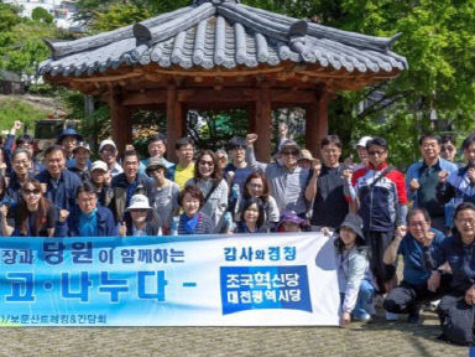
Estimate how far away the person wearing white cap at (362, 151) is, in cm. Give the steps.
Edge pixels: (364, 136), (358, 169)
Physical size ≈ 39.4 cm
Size in pixels = √((364 − 358)² + (169 − 136)²) = 34 px
Focal length ≈ 890 px
Distance = focal length × physical size ÷ size in pixels = 890 × 39.4 ÷ 34 = 1031.4 cm
